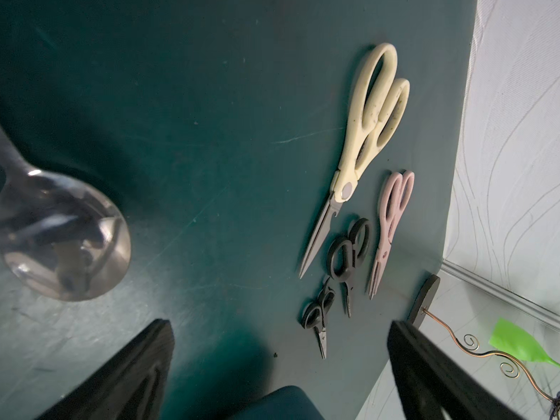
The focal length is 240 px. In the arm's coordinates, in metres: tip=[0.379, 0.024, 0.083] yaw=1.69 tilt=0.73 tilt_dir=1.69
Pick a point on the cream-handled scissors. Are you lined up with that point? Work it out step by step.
Cream-handled scissors: pixel (374, 119)
Spot straight below the gripper: (203, 249)
Gap right in the picture ≈ 0.154 m
Gap up in the picture ≈ 0.054 m
Picture right, in the arm's axes = (cos(yaw), sin(yaw)) = (cos(1.69), sin(1.69)) = (-0.119, 0.993)
Picture up, in the arm's axes = (-sin(yaw), cos(yaw)) = (-0.993, -0.119)
Move = gap right × picture right + gap up × picture up = 0.154 × (-0.119, 0.993) + 0.054 × (-0.993, -0.119) = (-0.072, 0.146) m
Goal = tip + move = (0.379, 0.024) + (-0.072, 0.146) = (0.307, 0.170) m
Length of the move = √((-0.072)² + 0.146²) = 0.163 m
Lined up (within 0.02 m)? 0.163 ≥ 0.02, so no
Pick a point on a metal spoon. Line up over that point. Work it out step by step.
Metal spoon: pixel (63, 238)
Spot straight below the gripper: (203, 249)
Gap right in the picture ≈ -0.053 m
Gap up in the picture ≈ 0.039 m
Picture right, in the arm's axes = (cos(yaw), sin(yaw)) = (cos(1.69), sin(1.69)) = (-0.119, 0.993)
Picture up, in the arm's axes = (-sin(yaw), cos(yaw)) = (-0.993, -0.119)
Move = gap right × picture right + gap up × picture up = -0.053 × (-0.119, 0.993) + 0.039 × (-0.993, -0.119) = (-0.032, -0.057) m
Goal = tip + move = (0.379, 0.024) + (-0.032, -0.057) = (0.347, -0.033) m
Length of the move = √((-0.032)² + (-0.057)²) = 0.065 m
Lined up to begin with (within 0.02 m)? 0.065 ≥ 0.02, so no
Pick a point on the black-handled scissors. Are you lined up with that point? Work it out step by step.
Black-handled scissors: pixel (347, 247)
Spot straight below the gripper: (203, 249)
Gap right in the picture ≈ 0.150 m
Gap up in the picture ≈ -0.069 m
Picture right, in the arm's axes = (cos(yaw), sin(yaw)) = (cos(1.69), sin(1.69)) = (-0.119, 0.993)
Picture up, in the arm's axes = (-sin(yaw), cos(yaw)) = (-0.993, -0.119)
Move = gap right × picture right + gap up × picture up = 0.150 × (-0.119, 0.993) + (-0.069) × (-0.993, -0.119) = (0.051, 0.157) m
Goal = tip + move = (0.379, 0.024) + (0.051, 0.157) = (0.430, 0.181) m
Length of the move = √(0.051² + 0.157²) = 0.165 m
Lined up (within 0.02 m)? 0.165 ≥ 0.02, so no
